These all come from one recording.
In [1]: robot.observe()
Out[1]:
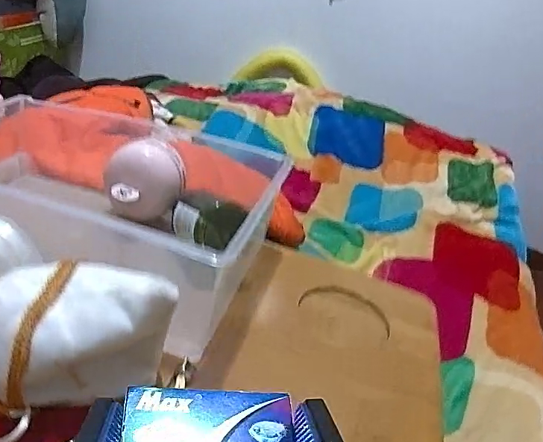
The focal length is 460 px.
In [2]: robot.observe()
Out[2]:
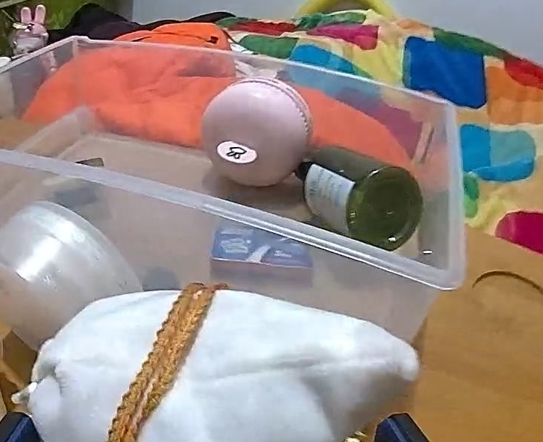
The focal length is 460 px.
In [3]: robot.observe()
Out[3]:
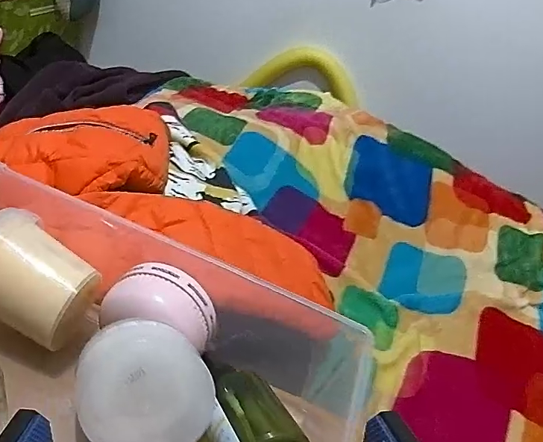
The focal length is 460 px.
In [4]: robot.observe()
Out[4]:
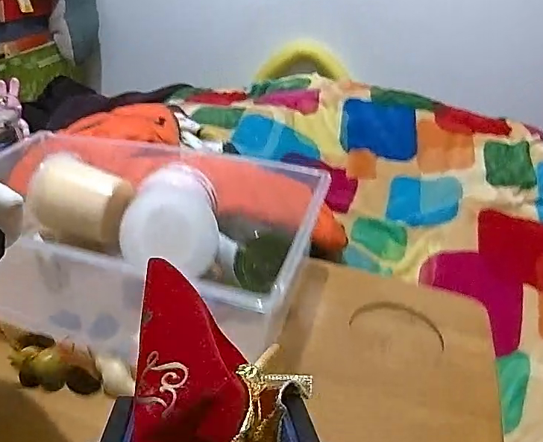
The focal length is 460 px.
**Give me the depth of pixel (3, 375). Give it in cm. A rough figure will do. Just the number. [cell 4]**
23

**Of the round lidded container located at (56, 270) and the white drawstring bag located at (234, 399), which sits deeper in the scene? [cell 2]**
round lidded container

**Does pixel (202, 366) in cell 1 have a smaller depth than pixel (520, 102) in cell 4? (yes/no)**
Yes

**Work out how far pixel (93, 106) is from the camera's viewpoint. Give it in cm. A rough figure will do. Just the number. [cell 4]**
107

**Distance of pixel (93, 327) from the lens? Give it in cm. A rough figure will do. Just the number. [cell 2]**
10

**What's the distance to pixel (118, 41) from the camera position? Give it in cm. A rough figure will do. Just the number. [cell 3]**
174

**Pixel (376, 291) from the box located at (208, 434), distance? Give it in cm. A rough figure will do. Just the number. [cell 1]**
27

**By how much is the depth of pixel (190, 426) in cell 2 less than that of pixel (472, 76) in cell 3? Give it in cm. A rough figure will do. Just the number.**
136

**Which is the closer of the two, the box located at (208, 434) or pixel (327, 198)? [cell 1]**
box located at (208, 434)

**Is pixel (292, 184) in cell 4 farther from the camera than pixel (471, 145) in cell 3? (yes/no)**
No

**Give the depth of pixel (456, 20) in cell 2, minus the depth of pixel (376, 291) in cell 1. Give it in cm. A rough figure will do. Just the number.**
109

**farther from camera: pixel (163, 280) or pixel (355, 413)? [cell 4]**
pixel (355, 413)

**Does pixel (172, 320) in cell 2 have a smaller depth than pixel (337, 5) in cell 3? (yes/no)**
Yes

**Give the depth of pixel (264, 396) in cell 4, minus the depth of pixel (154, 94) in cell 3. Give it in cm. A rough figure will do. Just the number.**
-80

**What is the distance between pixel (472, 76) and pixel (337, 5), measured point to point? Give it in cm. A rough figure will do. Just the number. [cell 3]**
51

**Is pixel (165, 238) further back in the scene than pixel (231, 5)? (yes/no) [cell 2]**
No

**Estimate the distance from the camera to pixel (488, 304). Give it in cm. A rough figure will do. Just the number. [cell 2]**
23

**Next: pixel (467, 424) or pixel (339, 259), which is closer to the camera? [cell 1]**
pixel (467, 424)

